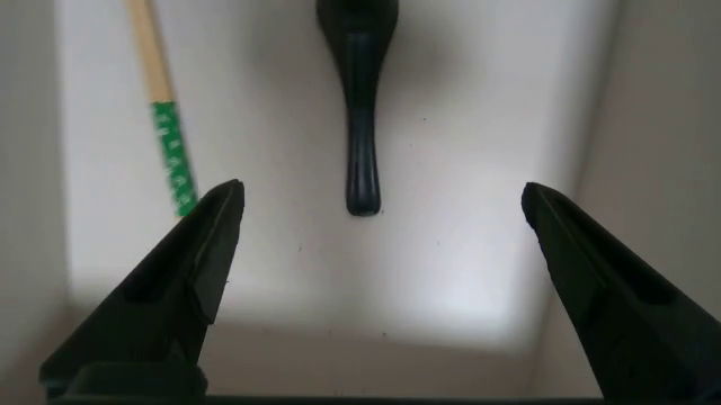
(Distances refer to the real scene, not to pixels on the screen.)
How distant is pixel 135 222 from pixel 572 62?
0.291 meters

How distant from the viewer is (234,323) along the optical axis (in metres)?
0.262

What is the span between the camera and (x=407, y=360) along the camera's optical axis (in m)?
0.268

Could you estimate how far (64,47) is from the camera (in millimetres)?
218

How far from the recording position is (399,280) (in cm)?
25.4

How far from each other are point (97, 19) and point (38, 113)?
63mm

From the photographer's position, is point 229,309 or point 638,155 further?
point 229,309

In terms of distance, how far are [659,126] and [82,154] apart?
12.68 inches

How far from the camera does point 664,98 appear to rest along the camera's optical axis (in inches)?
6.83

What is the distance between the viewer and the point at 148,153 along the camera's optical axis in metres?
0.234

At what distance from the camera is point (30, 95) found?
0.205 meters

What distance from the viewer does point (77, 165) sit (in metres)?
0.234

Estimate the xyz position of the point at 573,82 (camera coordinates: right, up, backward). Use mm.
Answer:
(128, 71, -220)

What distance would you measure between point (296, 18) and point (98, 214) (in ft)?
0.587

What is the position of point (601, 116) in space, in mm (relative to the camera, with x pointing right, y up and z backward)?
(140, 49, -214)

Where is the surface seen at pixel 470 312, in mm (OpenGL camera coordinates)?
(78, -78, -259)

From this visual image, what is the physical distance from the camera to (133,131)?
0.230 m

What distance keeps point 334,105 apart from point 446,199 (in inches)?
3.71

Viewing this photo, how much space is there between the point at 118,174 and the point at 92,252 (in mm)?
58
